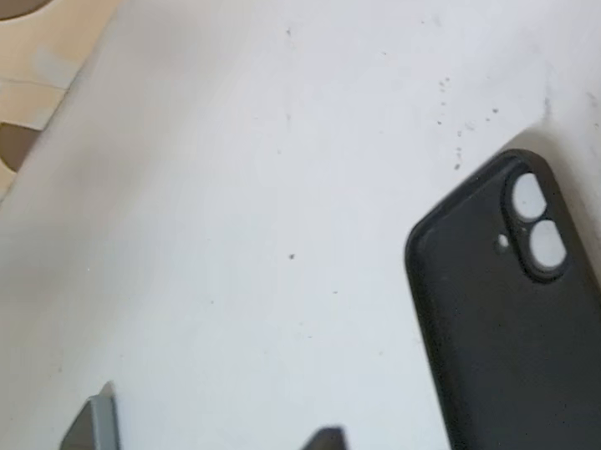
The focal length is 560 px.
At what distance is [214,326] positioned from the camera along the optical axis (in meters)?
0.37

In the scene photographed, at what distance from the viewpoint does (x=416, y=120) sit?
0.792 feet

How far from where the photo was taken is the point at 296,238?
31.2cm

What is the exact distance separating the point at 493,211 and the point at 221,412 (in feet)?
0.70

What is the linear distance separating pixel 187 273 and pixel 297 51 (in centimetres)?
15.6

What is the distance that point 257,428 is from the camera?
1.060ft

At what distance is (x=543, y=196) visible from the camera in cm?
17.3

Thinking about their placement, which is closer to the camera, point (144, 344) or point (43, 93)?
point (144, 344)

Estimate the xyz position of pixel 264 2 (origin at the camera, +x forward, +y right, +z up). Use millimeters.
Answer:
(370, -21, 131)

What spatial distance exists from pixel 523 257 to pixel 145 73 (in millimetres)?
413

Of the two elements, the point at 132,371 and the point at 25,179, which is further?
the point at 25,179

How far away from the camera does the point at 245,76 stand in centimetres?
38.0

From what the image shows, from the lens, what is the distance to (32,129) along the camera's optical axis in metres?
0.82

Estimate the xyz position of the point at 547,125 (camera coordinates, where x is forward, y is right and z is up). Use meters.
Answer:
(0.182, 0.085, 0.032)

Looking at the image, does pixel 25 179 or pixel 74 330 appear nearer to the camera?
pixel 74 330

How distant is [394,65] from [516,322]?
12.9cm

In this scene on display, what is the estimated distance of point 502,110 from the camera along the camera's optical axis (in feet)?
0.66
